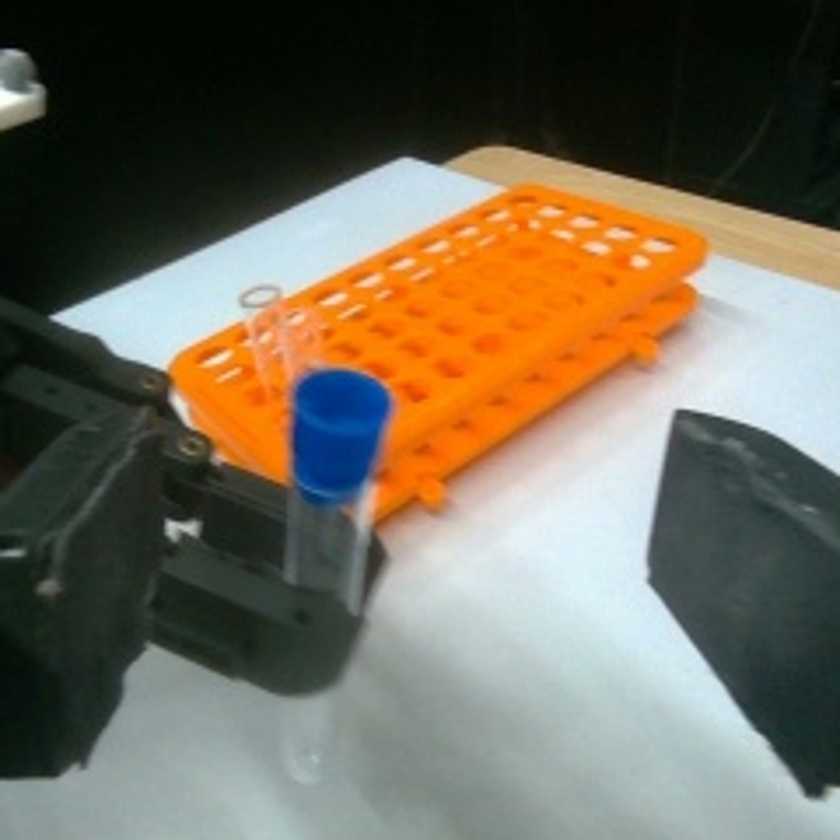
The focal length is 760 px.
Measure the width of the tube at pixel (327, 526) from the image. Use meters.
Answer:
0.013 m
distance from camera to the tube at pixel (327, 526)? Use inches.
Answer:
5.1 in
